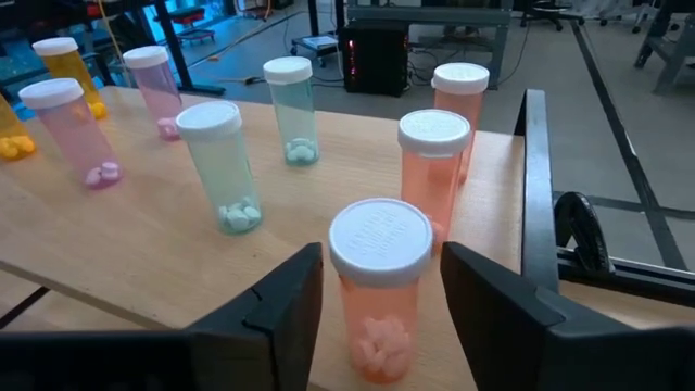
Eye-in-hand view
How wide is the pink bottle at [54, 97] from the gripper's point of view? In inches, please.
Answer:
The pink bottle at [54, 97]: about 1.0in.
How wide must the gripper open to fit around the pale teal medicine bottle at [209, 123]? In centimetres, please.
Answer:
Just about 2.3cm.
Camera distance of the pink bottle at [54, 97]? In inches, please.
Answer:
It's about 7.2in away.
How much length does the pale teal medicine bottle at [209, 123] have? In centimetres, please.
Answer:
It comes to about 6.5cm.
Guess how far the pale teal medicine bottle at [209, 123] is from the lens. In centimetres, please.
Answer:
14.3cm from the camera.
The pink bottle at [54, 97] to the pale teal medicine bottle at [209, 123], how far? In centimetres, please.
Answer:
It's about 10.8cm.
